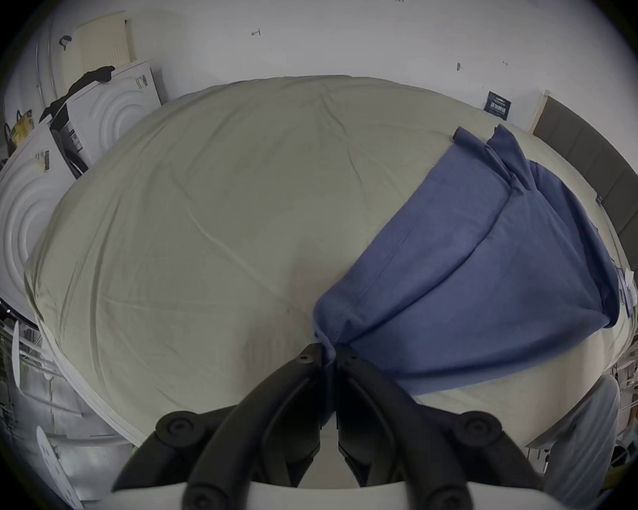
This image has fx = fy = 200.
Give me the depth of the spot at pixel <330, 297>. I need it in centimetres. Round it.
From the viewpoint of this photo, the spot at pixel <330, 297> is 13 cm away.
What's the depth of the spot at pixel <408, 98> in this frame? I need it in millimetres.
The camera is separated from the spot at pixel <408, 98> by 433 mm.
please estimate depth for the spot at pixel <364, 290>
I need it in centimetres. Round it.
The spot at pixel <364, 290> appears at a camera distance of 14 cm.
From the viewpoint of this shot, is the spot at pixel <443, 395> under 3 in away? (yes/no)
No
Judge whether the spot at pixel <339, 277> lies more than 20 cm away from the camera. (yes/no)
No
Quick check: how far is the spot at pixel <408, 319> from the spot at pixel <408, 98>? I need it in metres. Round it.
Straight-line distance, the spot at pixel <408, 319> to the spot at pixel <408, 98>: 0.61 m.
